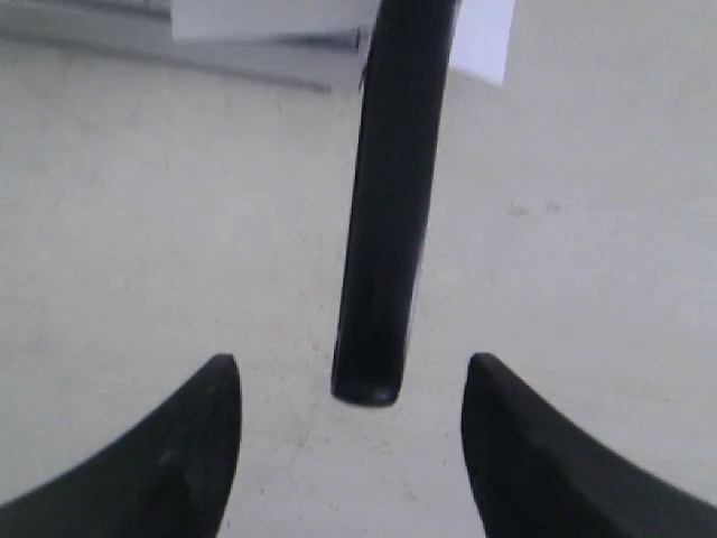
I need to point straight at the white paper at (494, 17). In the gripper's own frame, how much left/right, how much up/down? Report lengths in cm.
Right: 4.7cm and up: 7.8cm.
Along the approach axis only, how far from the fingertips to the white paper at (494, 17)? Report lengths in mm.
About 94mm.
